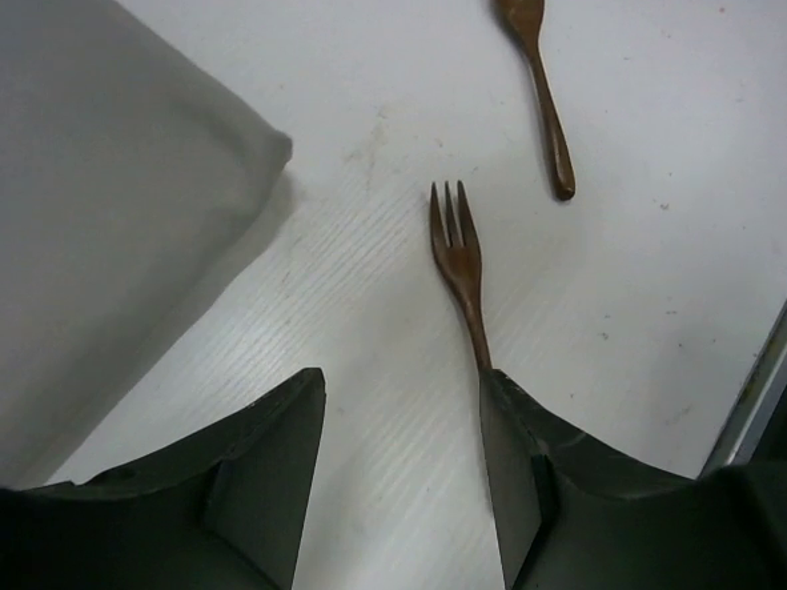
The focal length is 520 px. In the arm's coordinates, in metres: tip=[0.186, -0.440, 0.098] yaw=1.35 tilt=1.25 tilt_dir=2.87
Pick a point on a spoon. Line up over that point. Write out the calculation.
Spoon: pixel (527, 23)
Where the gripper would land: (388, 425)
Error right in the image: about 0.073 m
Error up in the image: about 0.230 m
Image right, in the arm's axes = (cos(yaw), sin(yaw)) = (cos(1.35), sin(1.35)) = (0.219, 0.976)
Image up, in the arm's axes = (-sin(yaw), cos(yaw)) = (-0.976, 0.219)
Move = error right * image right + error up * image up = 0.073 * (0.219, 0.976) + 0.230 * (-0.976, 0.219) = (-0.208, 0.122) m
Target = tip + move = (0.186, -0.440) + (-0.208, 0.122) = (-0.022, -0.318) m
Distance to move = sqrt((-0.208)^2 + 0.122^2) = 0.241 m
Lined up to begin with (within 0.02 m)? 0.241 >= 0.02, so no
